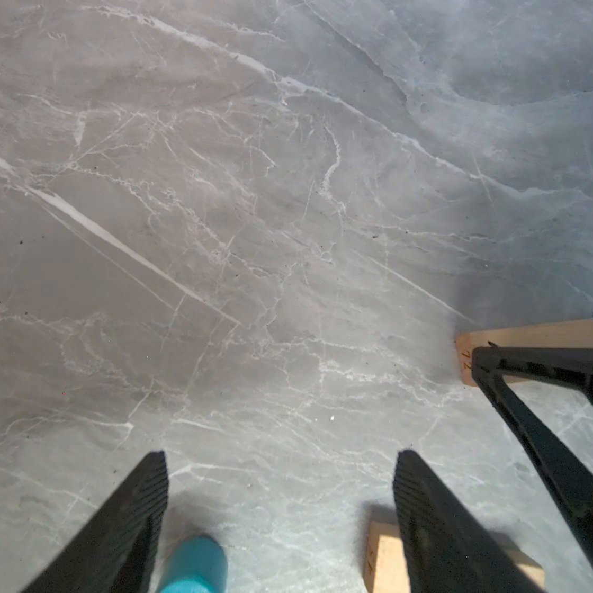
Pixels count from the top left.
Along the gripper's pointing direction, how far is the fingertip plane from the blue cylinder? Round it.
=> 2 cm.
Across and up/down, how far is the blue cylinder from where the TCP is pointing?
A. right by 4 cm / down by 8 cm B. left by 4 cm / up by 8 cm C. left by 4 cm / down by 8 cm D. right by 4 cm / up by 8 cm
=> C
